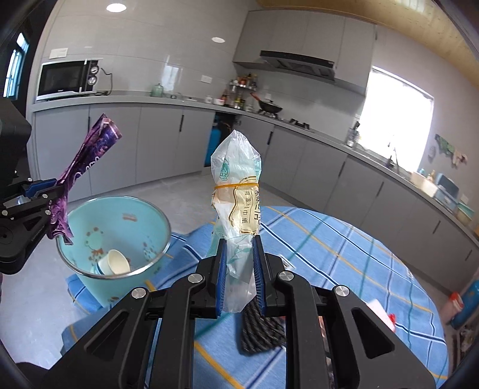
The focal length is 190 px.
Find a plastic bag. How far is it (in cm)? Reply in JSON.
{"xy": [235, 161], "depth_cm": 15.8}
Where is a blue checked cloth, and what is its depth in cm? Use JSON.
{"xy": [321, 247], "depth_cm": 34.8}
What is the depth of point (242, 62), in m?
2.046
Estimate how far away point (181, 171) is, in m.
1.709
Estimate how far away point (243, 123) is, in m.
2.010
